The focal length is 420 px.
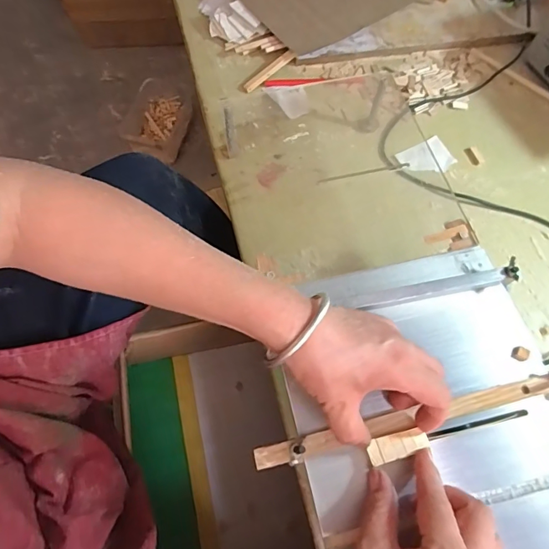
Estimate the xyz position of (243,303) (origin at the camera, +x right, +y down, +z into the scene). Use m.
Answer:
(-0.023, 0.019, 0.304)

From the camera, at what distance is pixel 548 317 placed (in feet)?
1.690

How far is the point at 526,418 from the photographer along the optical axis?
386 millimetres

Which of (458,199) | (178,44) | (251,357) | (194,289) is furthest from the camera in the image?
(178,44)

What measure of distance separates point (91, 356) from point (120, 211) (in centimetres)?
21.4

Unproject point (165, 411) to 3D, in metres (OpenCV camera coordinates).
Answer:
(-0.176, 0.217, 0.701)

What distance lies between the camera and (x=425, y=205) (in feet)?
1.800

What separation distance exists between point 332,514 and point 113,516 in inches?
8.90

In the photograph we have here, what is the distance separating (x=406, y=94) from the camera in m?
0.617

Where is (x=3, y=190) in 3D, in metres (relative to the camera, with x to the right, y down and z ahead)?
(-0.180, -0.055, 0.268)

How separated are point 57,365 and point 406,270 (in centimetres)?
35.9

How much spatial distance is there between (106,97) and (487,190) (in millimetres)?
1387

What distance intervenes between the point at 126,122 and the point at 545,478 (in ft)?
4.821

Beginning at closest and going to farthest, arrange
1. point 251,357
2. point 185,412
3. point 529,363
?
point 529,363, point 185,412, point 251,357

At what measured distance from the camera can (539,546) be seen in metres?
0.352

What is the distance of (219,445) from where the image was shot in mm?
710

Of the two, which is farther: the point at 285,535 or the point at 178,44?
the point at 178,44

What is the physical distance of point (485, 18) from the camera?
2.230ft

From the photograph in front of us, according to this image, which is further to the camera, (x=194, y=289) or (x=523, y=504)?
(x=523, y=504)

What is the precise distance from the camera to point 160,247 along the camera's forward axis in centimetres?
29.9

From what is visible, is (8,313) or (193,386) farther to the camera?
(193,386)

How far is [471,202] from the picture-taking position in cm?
56.2

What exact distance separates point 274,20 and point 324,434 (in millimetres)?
625
